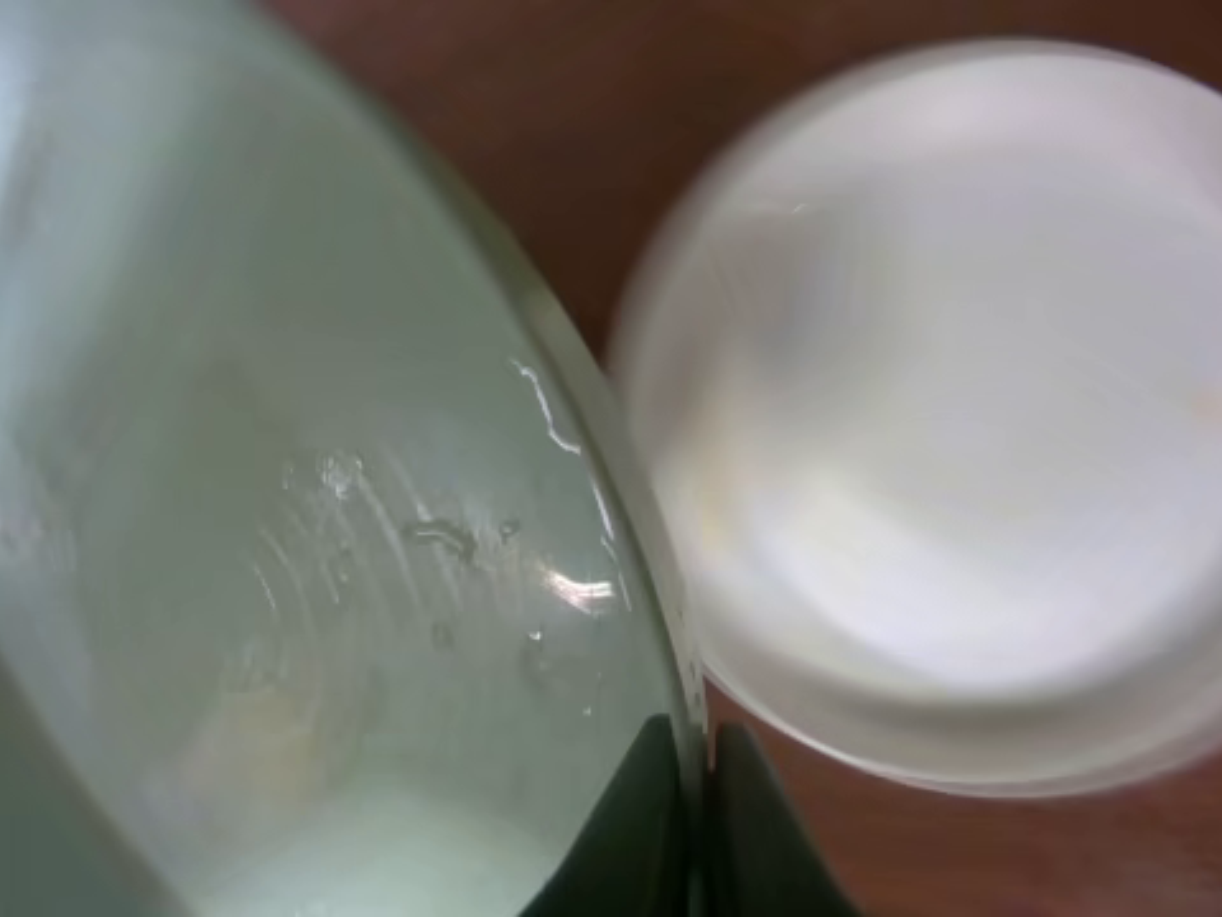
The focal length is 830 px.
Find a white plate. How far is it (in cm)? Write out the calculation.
Pixel: (1022, 408)
Endpoints: (922, 53), (1152, 776)
Size in pixels = √((1152 − 922)² + (776 − 53)²) = 759 px
Actual size ≈ 19.7 cm
Distance from the camera = focal length × actual size / size in pixels = 830 × 19.7 / 759 = 21.5 cm
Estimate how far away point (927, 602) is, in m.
0.221
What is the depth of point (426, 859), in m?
0.125
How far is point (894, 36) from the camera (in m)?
0.252
